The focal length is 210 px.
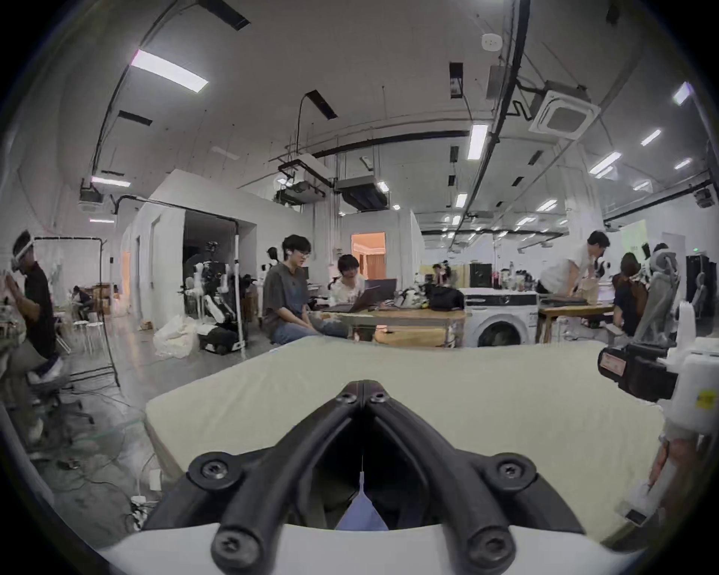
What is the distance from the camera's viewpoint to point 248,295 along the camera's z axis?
4.473 meters

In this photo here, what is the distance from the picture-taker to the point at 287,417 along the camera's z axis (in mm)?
507

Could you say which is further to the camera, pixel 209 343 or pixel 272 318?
pixel 209 343

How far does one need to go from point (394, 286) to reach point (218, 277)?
7.903ft

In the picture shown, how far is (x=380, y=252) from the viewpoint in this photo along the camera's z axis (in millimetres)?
6627

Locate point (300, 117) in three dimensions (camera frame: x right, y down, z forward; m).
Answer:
(-1.545, -4.493, 4.297)

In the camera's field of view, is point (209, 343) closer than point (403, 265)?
Yes

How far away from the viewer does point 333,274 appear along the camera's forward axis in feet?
20.954

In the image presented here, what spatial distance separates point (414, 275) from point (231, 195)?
5.406 m

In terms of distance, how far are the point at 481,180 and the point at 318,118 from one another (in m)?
4.680

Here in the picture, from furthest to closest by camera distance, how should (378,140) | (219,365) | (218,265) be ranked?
(378,140)
(218,265)
(219,365)

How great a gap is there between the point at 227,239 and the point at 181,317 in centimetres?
276.8

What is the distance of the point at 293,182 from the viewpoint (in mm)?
5266

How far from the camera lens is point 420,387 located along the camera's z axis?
69.2 centimetres

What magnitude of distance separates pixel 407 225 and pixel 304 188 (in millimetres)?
3211

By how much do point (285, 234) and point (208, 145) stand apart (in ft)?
13.304

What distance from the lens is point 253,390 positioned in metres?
0.628

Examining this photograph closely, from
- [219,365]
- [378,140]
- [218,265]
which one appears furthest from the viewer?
[378,140]

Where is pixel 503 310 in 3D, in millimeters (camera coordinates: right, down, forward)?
(999, 153, 1269)

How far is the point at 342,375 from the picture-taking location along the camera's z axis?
2.633 feet

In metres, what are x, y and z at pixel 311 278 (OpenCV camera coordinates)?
(-1.456, -0.300, 6.367)

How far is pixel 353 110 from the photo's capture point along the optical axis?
164.62 inches
